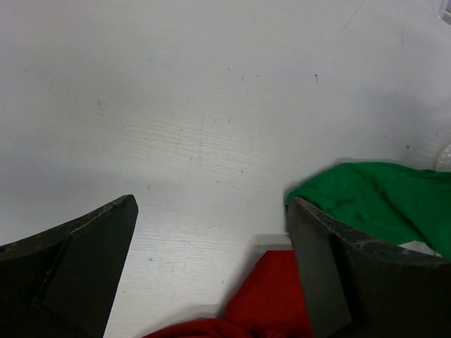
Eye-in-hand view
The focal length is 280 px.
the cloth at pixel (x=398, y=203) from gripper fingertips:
33.0 centimeters
